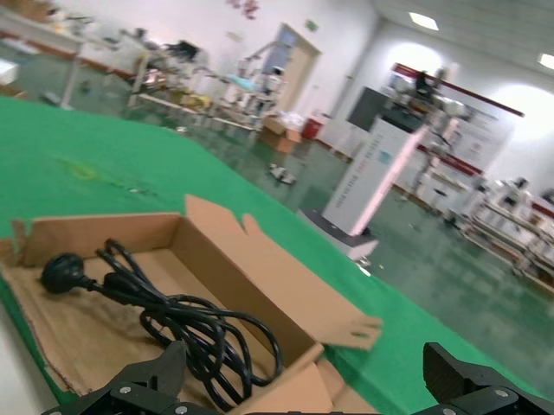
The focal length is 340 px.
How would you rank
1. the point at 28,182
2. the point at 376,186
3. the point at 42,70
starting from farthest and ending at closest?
the point at 42,70 > the point at 376,186 > the point at 28,182

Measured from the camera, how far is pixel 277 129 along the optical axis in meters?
5.454

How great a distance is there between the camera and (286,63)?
5.930m

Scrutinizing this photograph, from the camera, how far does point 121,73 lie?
4.774 meters

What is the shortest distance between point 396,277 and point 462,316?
641mm

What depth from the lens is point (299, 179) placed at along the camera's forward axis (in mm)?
4400

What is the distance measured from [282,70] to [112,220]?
5.976 metres

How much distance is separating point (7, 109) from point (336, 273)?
0.659 meters

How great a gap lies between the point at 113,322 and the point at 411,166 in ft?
18.123

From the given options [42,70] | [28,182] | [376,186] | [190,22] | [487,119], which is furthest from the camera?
[487,119]

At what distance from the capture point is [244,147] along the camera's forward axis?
4.616m

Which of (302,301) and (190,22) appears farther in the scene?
(190,22)

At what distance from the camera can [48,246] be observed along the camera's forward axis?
0.320 meters

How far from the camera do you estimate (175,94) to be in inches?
181.43

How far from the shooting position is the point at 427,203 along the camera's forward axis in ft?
19.925

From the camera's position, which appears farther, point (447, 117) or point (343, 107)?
point (343, 107)

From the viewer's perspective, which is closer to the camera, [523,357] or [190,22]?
[523,357]

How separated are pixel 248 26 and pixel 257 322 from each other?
5718mm

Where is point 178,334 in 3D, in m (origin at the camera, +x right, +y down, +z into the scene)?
(-0.085, 0.106, 0.286)

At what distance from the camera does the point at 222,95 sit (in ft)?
17.250

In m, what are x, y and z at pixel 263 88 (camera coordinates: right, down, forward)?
(-0.257, -2.027, 5.668)

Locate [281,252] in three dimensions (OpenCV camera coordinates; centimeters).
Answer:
(0.5, 7.7, 60.3)

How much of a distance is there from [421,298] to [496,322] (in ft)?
2.952
